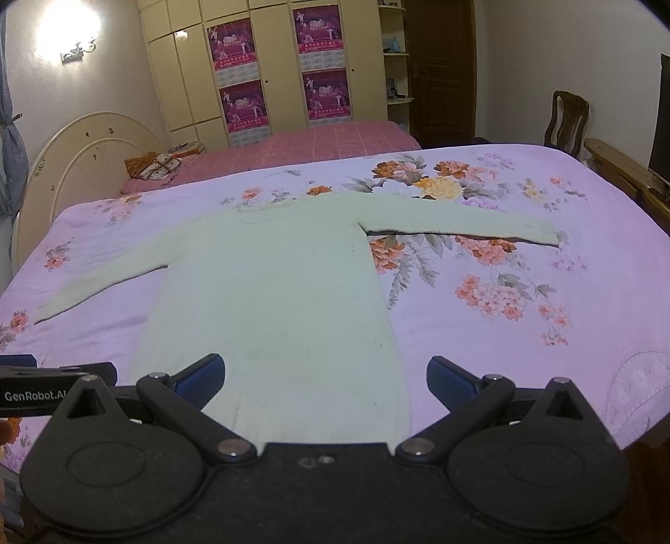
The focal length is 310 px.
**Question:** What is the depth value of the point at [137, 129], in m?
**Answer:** 1.863 m

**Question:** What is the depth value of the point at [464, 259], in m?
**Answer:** 0.452 m

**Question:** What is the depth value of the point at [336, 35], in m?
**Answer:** 2.032 m

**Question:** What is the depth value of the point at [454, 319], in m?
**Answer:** 0.372 m

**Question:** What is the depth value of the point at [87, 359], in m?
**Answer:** 0.376 m

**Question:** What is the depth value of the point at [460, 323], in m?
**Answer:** 0.365 m

